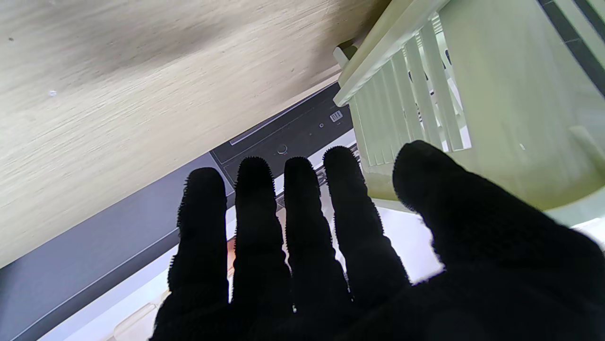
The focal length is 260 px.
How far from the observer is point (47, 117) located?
0.512 ft

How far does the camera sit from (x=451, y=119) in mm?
187

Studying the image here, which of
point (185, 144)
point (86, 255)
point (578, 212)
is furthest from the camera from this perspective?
point (86, 255)

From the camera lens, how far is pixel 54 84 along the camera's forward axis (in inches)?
5.35

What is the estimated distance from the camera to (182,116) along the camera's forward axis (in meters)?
0.269

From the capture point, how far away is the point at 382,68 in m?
0.263

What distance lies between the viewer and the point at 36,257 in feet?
1.624

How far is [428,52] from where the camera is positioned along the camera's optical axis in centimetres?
19.3

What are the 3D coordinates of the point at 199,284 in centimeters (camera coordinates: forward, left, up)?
(8.1, 3.3, -3.7)

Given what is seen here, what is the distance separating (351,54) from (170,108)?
24.2cm

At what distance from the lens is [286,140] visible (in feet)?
1.703

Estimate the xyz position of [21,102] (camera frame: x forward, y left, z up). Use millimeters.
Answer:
(133, 150, 35)

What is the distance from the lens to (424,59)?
0.676 ft

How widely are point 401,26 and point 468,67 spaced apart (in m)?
0.059

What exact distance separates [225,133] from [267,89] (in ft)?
0.404

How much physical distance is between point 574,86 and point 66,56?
0.259m

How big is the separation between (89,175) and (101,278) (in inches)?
15.41

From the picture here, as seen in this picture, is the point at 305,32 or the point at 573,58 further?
the point at 305,32

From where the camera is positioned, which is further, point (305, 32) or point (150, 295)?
point (150, 295)

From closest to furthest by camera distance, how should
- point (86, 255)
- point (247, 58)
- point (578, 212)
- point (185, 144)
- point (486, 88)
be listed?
point (578, 212), point (486, 88), point (247, 58), point (185, 144), point (86, 255)

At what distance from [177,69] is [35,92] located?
8.1cm

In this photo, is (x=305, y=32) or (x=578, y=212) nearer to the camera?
(x=578, y=212)

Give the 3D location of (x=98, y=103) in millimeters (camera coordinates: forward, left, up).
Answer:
(171, 138, 44)
